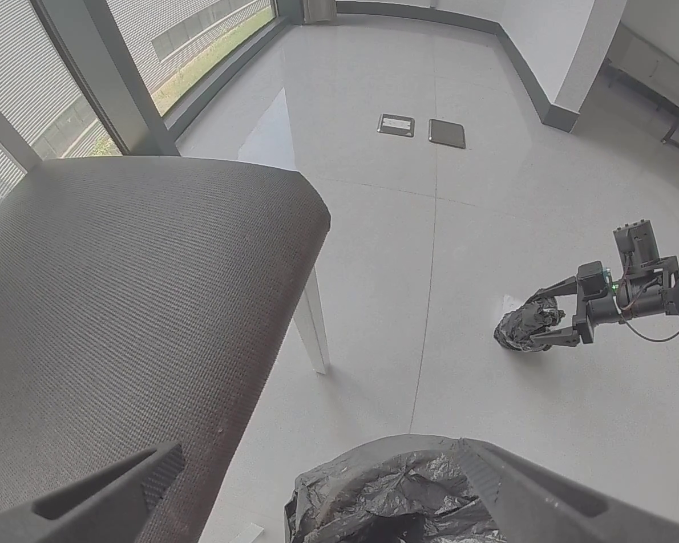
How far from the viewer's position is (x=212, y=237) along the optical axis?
0.153 m

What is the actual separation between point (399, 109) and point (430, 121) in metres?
0.125

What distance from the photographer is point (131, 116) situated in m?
0.665

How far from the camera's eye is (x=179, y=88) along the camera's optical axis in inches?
38.16

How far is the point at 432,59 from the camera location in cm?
129.0

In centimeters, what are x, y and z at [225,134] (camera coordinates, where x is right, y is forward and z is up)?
(-38.6, 94.4, 48.5)

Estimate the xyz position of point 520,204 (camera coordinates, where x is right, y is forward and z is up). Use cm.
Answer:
(51.6, 77.5, 19.7)

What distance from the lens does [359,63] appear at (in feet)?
4.047

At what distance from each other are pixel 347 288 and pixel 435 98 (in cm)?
90.9

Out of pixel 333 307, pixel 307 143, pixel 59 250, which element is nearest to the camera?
pixel 59 250

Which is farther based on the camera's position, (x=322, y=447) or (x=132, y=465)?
(x=322, y=447)

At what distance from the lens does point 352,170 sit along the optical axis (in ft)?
2.730

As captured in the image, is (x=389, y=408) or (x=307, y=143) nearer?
(x=389, y=408)

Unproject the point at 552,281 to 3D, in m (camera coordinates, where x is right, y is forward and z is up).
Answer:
(0.530, 0.655, -0.014)

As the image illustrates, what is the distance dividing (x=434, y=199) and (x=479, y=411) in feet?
1.733

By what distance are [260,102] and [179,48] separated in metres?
0.401

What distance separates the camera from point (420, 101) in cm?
104.2

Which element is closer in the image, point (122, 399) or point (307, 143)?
point (122, 399)

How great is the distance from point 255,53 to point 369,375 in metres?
1.641

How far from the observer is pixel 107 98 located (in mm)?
611

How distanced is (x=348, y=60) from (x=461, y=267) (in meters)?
1.173

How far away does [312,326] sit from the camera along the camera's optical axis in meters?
0.308

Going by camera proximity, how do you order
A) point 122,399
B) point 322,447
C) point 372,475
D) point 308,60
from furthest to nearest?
point 308,60 → point 322,447 → point 372,475 → point 122,399
